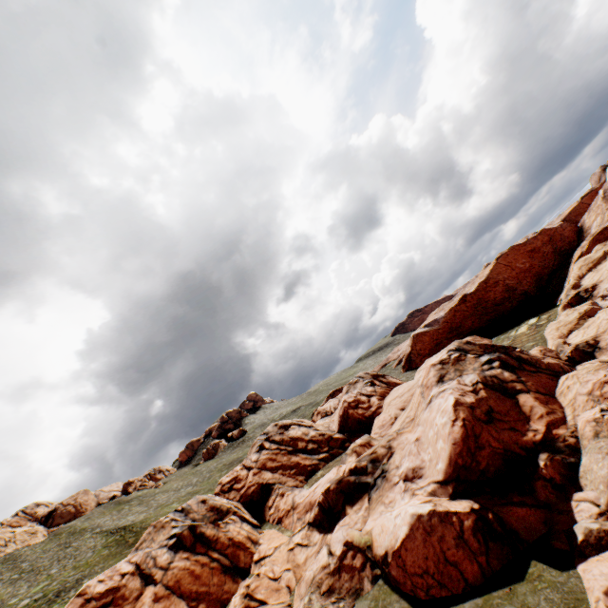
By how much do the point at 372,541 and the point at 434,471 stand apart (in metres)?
5.18

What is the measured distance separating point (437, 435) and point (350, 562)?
8.49m

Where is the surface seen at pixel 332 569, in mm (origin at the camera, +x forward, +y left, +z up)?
(16797, -1548, -14671)

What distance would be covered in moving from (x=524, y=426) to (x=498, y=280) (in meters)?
42.7

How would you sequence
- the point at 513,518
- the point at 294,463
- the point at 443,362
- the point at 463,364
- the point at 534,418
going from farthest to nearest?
the point at 294,463 > the point at 443,362 > the point at 463,364 > the point at 534,418 > the point at 513,518

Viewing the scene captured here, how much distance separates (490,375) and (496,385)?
83 centimetres

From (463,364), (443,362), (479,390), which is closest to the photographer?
(479,390)

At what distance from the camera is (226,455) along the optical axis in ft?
233

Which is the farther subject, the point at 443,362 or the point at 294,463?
the point at 294,463

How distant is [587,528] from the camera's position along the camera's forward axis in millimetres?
11312

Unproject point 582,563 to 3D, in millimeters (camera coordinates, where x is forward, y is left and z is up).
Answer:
(10891, -9989, -9308)

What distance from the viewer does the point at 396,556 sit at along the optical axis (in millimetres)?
14445

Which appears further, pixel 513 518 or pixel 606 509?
pixel 513 518

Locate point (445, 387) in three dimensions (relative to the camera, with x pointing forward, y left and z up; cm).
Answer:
(2145, -996, -587)

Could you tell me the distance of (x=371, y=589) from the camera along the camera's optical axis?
50.0 ft

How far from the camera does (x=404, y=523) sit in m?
15.1

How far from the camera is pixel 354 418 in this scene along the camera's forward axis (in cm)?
3947

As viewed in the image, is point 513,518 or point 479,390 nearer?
point 513,518

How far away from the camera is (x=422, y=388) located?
25.4 metres

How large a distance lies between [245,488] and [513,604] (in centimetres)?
2862

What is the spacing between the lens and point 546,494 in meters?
13.8

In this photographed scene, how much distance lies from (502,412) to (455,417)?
9.72 ft

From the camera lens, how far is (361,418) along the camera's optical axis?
1558 inches
